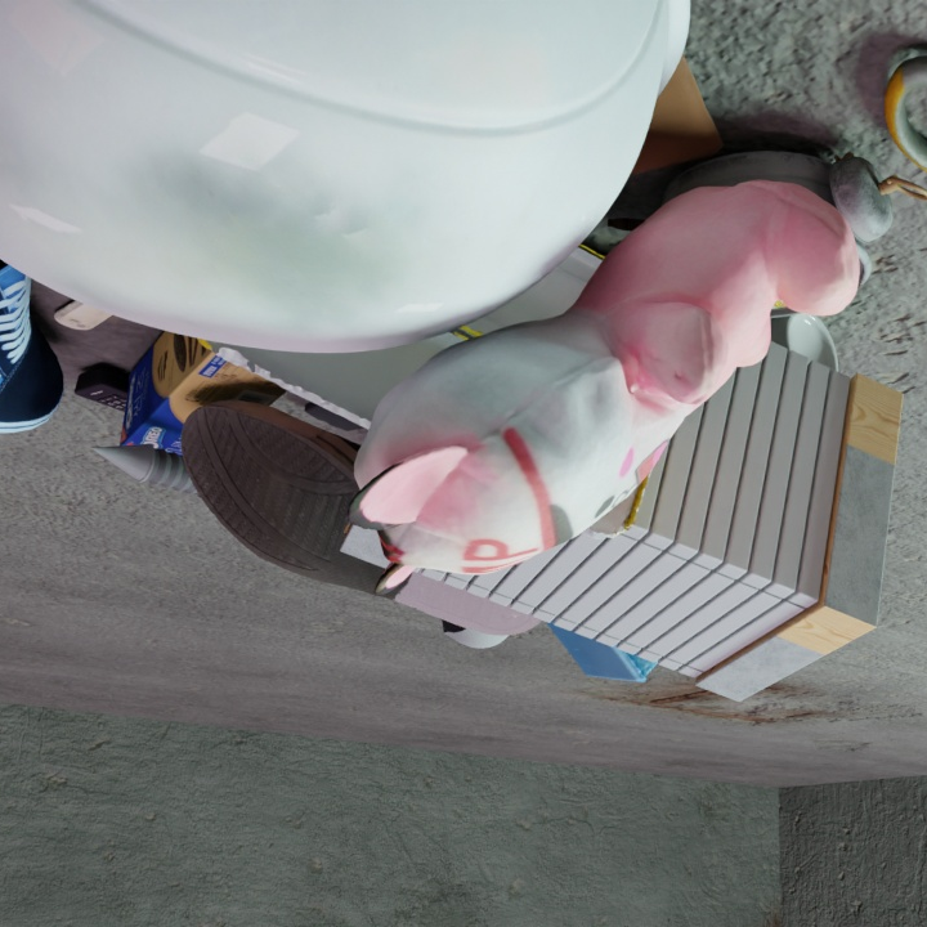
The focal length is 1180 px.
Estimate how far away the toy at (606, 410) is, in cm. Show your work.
Opposite edges: (374, 529), (844, 217)
Physical span across the view: about 21.5 cm
Span in the image = sqrt((844 - 374)^2 + (529 - 217)^2) = 564 px
Depth = focal length * physical span / span in the image = 1180 * 21.5 / 564 = 45.0 cm
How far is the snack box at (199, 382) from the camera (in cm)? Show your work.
Opposite edges: (127, 393), (281, 393)
Physical span across the view: about 9.4 cm
Span in the image = 281 - 127 = 154 px
Depth = focal length * physical span / span in the image = 1180 * 9.4 / 154 = 72.0 cm
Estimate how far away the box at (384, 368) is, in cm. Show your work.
Opposite edges: (220, 349), (639, 504)
Physical span across the view: about 20.0 cm
Span in the image = sqrt((639 - 220)^2 + (504 - 349)^2) = 447 px
Depth = focal length * physical span / span in the image = 1180 * 20.0 / 447 = 52.8 cm
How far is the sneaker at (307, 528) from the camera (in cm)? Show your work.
Opposite edges: (186, 467), (537, 624)
Physical span across the view: about 23.7 cm
Span in the image = sqrt((537 - 186)^2 + (624 - 467)^2) = 385 px
Depth = focal length * physical span / span in the image = 1180 * 23.7 / 385 = 72.6 cm
